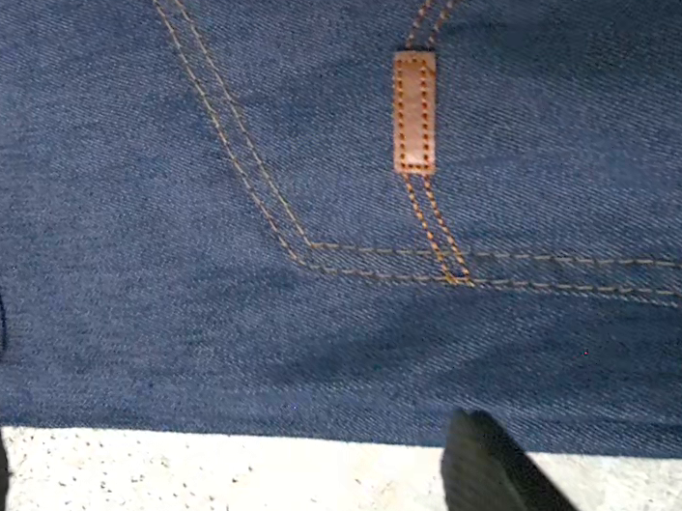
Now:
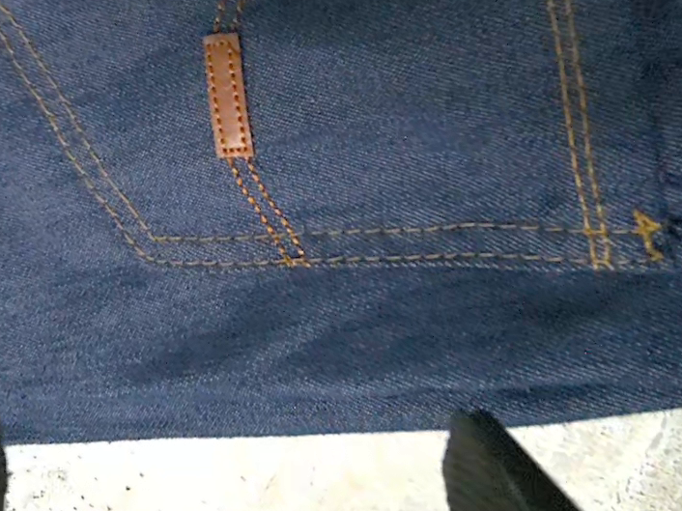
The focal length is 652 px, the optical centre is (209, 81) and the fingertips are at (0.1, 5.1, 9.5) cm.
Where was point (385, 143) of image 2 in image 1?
[571, 174]
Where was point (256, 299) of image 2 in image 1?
[412, 313]
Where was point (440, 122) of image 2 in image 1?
[639, 160]
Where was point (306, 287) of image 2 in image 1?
[468, 306]
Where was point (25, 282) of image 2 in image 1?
[163, 273]
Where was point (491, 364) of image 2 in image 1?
[671, 400]
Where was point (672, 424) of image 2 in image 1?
out of view
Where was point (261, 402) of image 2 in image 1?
[400, 412]
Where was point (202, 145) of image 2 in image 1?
[378, 158]
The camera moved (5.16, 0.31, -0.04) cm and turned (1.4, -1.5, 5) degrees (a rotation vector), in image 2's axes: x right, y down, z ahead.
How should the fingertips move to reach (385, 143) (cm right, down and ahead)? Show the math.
Match in image 1: (571, 174)
Lens distortion: small
With the camera's turn undone = (571, 174) rotated by (-1.4, 1.5, -5) degrees = (602, 159)
Disparity in x = 602 - 385 = 217 px
Pixels from centre = 602 - 209 = 393 px
Depth = (focal length * move right - pixels from centre * move ahead) / disparity = (652 * 5.16 - 393 * (-0.04)) / 217 = (3364.32 - (-15.72)) / 217 = 3380.04 / 217 = 15.6 cm
Right of the camera = (x - centre x) * depth / focal length = (385 - 209) * 15.6 / 652 = 4.2 cm
Down from the camera = (y - centre y) * depth / focal length = (143 - 81) * 15.6 / 652 = 1.5 cm
From the fingertips = (right, down, depth) - fingertips = (4.2, 1.5, 15.6) - (0.1, 5.1, 9.5) = (4.1, -3.6, 6.1) cm
Between the fingers? no
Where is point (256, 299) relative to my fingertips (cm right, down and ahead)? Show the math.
Match in image 1: (412, 313)
Lens distortion: small
With the camera's turn undone = (412, 313) rotated by (-1.4, 1.5, -5) degrees = (453, 314)
Disparity in x = 453 - 256 = 197 px
Pixels from centre = 453 - 209 = 244 px
Depth = (focal length * move right - pixels from centre * move ahead) / disparity = (652 * 5.16 - 244 * (-0.04)) / 197 = (3364.32 - (-9.76)) / 197 = 3374.08 / 197 = 17.1 cm
Right of the camera ~ 1.2 cm
Down from the camera ~ 5.4 cm
From the fingertips = (right, down, depth) - fingertips = (1.2, 5.4, 17.1) - (0.1, 5.1, 9.5) = (1.1, 0.3, 7.6) cm
Between the fingers? no
